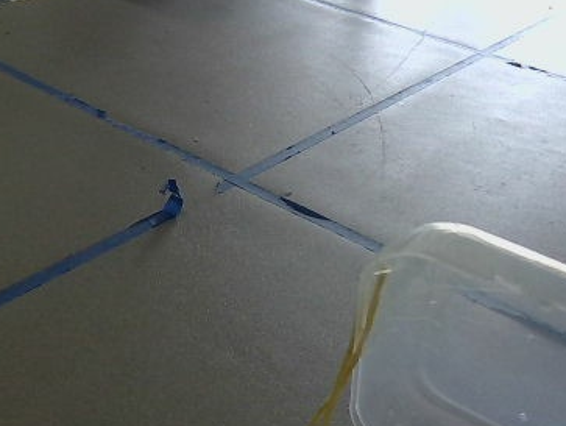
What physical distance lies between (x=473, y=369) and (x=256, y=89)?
441 mm

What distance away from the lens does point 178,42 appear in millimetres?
717

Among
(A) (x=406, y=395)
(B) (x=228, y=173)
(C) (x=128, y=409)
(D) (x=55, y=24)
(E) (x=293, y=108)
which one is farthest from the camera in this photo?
(D) (x=55, y=24)

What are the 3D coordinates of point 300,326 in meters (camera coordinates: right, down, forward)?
(0.009, 0.058, 0.369)

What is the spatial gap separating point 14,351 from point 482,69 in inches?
21.78

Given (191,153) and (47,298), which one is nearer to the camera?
(47,298)

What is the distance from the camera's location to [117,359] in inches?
13.39

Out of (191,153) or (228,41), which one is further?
(228,41)

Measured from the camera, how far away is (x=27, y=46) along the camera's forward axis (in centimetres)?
67.2

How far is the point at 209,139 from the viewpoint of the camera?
1.783 feet

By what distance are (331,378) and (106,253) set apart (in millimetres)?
151

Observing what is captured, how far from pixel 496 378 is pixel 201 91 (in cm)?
44.3

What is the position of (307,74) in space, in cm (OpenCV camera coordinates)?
(2.3, -12.8, 67.5)

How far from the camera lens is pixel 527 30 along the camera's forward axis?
0.872 m

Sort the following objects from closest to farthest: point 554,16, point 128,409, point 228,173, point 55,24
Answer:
point 128,409 < point 228,173 < point 55,24 < point 554,16

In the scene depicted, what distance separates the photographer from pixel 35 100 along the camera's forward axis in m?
0.573

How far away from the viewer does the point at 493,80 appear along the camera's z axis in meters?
0.710

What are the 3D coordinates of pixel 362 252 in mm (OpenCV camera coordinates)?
(48, 23, 433)

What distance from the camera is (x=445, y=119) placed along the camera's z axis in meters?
0.616

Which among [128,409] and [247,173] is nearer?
[128,409]

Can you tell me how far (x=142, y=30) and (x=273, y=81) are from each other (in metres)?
0.170

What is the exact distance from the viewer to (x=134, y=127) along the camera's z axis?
0.551 m

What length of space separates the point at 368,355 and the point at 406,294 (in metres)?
0.036
